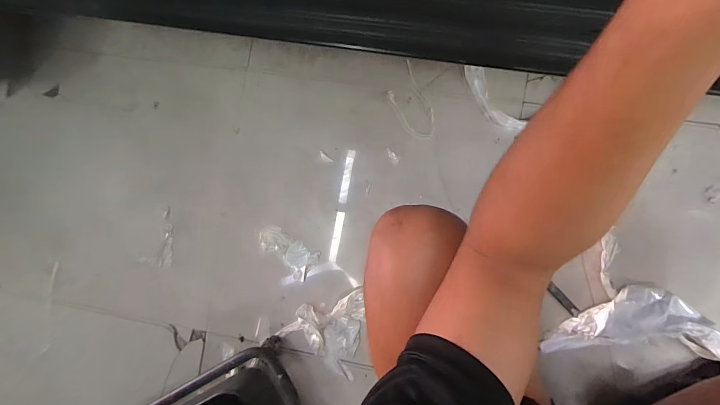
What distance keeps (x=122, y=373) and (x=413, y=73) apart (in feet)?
2.956

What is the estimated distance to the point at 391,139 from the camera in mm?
731

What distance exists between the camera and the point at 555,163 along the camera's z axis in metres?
0.177

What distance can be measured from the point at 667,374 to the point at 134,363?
110.2 centimetres

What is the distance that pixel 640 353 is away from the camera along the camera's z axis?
68.5cm

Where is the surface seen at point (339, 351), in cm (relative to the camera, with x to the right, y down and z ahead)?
(-4.5, 32.0, 73.0)

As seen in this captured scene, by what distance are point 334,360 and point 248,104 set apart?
0.593m

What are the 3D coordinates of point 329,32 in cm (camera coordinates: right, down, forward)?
(-3.3, -18.7, 37.5)

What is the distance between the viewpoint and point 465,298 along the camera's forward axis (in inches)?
10.06

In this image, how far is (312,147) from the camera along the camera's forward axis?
74.8 centimetres

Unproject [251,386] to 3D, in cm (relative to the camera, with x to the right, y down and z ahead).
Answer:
(-19.5, 33.1, 61.4)

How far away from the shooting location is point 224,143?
0.745m

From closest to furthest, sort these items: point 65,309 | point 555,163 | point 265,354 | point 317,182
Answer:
point 555,163 < point 265,354 < point 317,182 < point 65,309

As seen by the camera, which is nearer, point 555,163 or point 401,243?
point 555,163

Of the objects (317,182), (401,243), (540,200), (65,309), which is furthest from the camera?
(65,309)

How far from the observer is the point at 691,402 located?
0.460m

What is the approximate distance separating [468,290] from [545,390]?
0.617 meters

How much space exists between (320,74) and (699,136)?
76.6cm

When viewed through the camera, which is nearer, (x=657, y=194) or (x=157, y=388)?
(x=657, y=194)

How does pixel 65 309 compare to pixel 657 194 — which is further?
pixel 65 309

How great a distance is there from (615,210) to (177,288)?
81.5 cm

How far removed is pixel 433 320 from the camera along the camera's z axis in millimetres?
267

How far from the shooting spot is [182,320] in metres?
0.785
